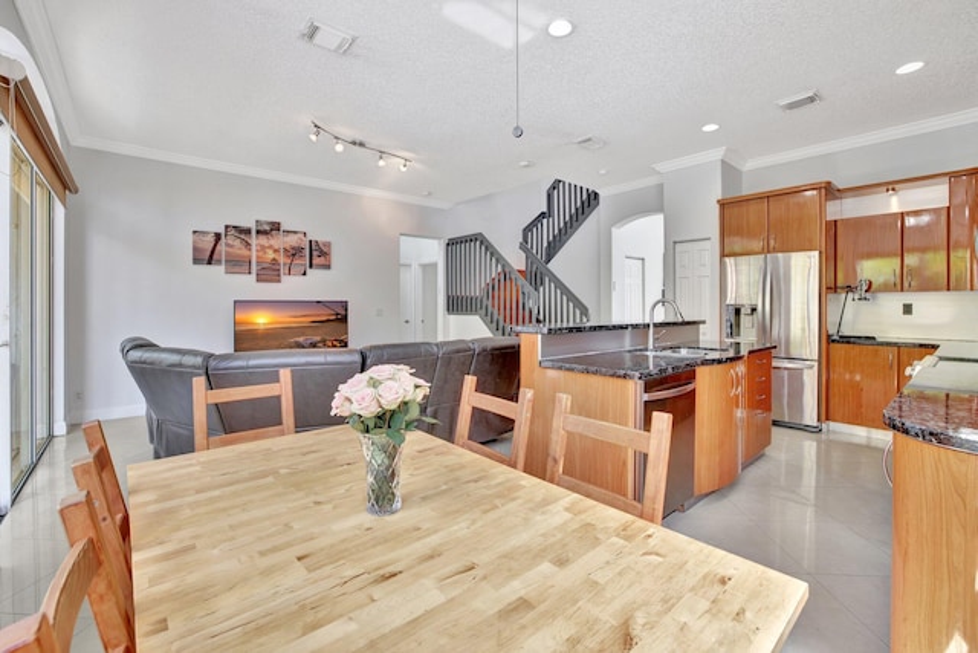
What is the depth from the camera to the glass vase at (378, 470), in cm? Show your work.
Edge pixels: (380, 434), (387, 515)
Physical size parallel to the image plane ~ 19.8 cm
Size in pixels = sqrt((387 - 380)**2 + (515 - 434)**2) = 81 px
Focal length ~ 460 px
Distance = focal length * physical size / size in pixels = 460 * 19.8 / 81 = 112.4 cm
